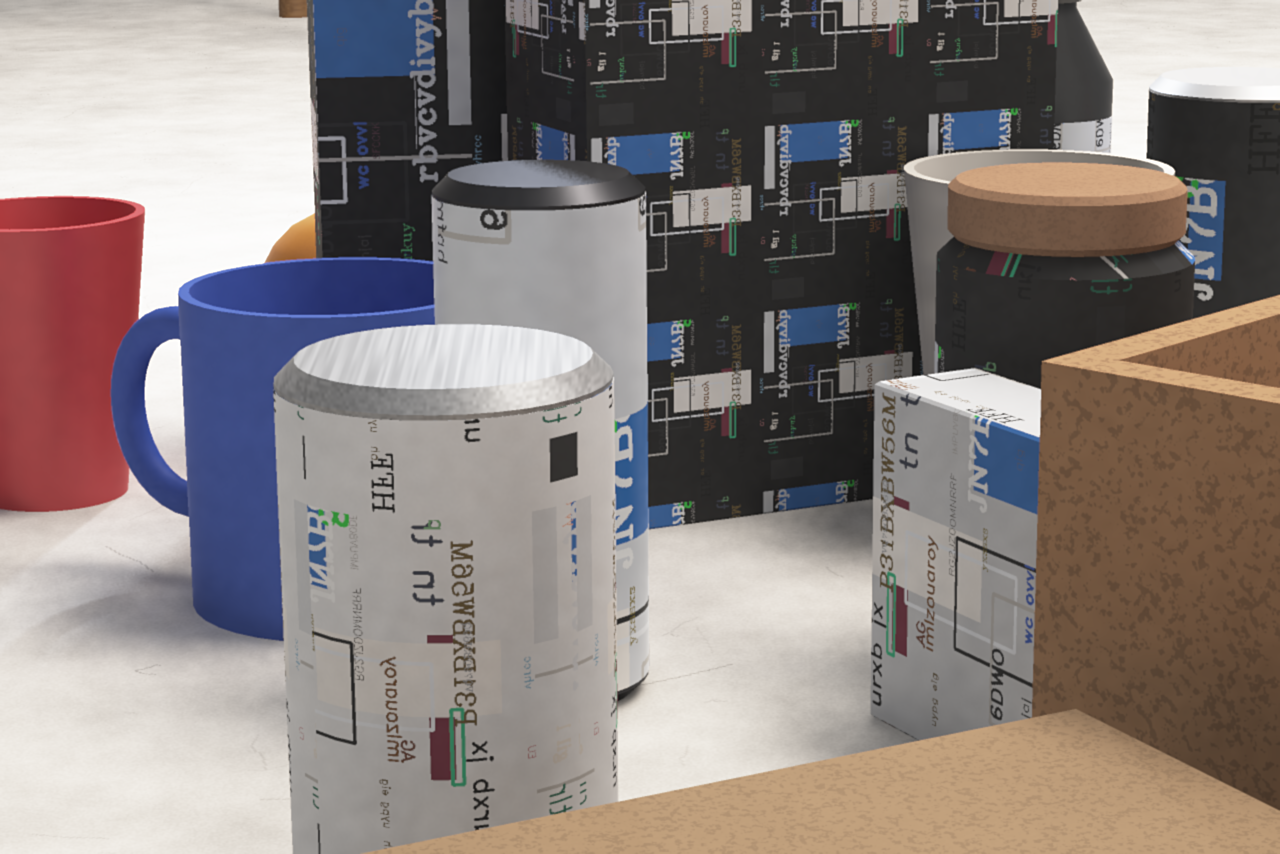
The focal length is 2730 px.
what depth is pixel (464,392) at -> Depth: 50.4 centimeters.
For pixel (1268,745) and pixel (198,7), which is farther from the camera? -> That would be pixel (198,7).
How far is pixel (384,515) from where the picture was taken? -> 50.7 centimeters from the camera.
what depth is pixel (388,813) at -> Its depth is about 52.1 centimeters.
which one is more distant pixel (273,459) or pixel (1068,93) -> That would be pixel (1068,93).
